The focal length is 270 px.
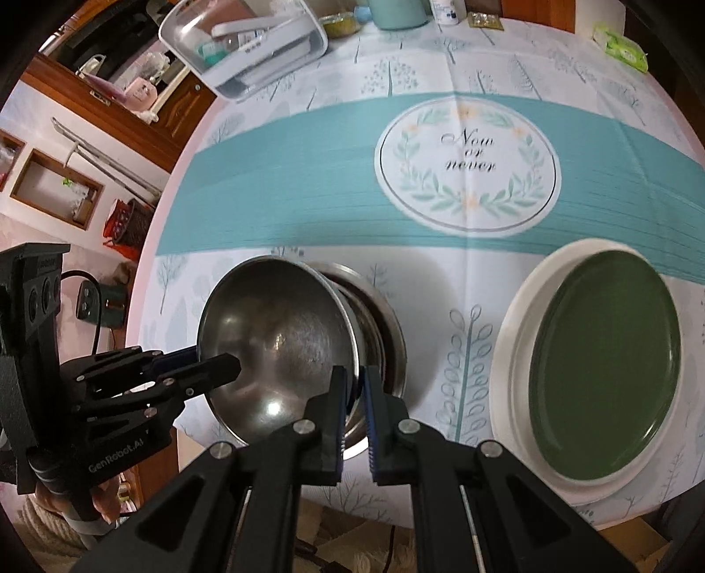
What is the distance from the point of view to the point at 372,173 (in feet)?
0.847

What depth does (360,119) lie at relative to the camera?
283mm

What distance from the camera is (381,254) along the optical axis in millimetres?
236

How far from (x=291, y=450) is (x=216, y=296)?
11.7cm

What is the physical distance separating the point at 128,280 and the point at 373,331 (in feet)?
5.260

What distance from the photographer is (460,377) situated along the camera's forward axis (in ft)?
0.635

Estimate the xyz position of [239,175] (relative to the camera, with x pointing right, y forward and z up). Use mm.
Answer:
(-168, 337, 187)

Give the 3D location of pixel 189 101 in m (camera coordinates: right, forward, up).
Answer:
(-0.899, 0.951, 1.109)

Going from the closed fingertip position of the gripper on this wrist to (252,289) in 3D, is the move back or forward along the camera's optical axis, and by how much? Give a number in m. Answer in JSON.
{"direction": "forward", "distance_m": 0.028}

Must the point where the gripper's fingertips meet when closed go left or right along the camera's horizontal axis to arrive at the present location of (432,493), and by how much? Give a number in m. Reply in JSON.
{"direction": "right", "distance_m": 0.018}

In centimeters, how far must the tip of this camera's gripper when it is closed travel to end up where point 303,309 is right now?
4.9

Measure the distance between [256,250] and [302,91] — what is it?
301mm

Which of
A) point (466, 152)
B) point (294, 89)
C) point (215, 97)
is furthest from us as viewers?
point (215, 97)

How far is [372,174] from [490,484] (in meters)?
0.275

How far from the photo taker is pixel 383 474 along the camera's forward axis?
0.219 feet

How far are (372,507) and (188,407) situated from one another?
0.832 feet

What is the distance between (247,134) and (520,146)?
401mm

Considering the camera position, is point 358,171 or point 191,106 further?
point 191,106

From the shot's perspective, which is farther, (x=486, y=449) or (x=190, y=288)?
(x=190, y=288)

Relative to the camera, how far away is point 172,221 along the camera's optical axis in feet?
1.258

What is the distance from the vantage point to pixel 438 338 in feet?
0.676

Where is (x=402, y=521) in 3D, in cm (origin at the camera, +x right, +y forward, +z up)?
(4.3, 17.8, -19.3)

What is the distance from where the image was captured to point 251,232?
0.978ft

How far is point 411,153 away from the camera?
248 mm

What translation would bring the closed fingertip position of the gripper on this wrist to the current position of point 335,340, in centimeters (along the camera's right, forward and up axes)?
(-1.1, 1.2, 1.7)

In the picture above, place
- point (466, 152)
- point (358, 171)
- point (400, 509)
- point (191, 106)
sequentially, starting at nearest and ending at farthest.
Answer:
point (400, 509)
point (466, 152)
point (358, 171)
point (191, 106)

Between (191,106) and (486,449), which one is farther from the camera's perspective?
(191,106)
